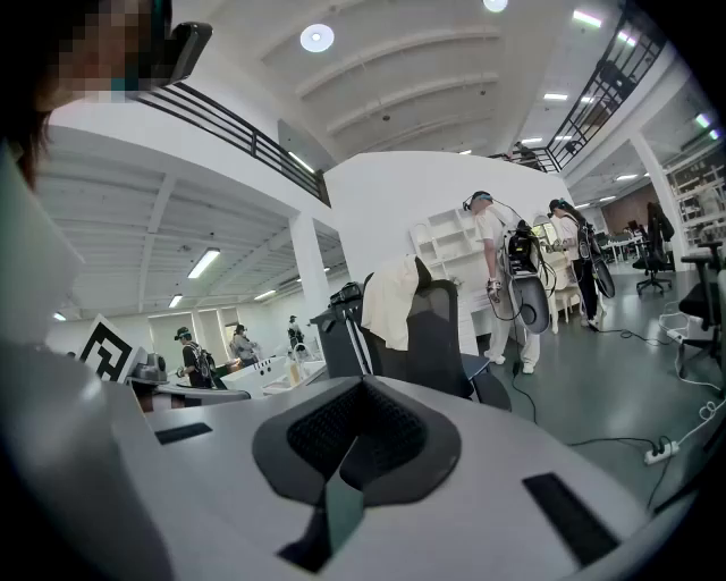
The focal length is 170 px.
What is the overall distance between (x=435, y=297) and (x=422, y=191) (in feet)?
7.428

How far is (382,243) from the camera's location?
2.546m

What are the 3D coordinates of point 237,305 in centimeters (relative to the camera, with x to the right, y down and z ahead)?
(-470.4, 50.9, 549.2)

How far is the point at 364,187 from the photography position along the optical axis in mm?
2612

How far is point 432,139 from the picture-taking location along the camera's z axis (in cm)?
430.7

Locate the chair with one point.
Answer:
(444, 335)

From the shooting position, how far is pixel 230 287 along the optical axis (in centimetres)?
431.0

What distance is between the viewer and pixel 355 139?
423.5 cm

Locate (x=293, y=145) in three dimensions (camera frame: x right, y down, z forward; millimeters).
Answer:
(-1914, -3932, 3569)

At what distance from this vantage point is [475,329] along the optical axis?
218.5 cm

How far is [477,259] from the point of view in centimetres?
205.8

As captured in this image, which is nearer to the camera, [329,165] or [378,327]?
[378,327]

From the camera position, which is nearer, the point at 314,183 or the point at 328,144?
the point at 314,183

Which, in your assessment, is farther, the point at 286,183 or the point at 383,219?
the point at 383,219

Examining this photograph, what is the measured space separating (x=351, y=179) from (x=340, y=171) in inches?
12.42

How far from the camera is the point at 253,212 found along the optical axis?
1.967m

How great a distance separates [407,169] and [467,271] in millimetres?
1846

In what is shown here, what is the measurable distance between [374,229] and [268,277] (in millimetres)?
3724
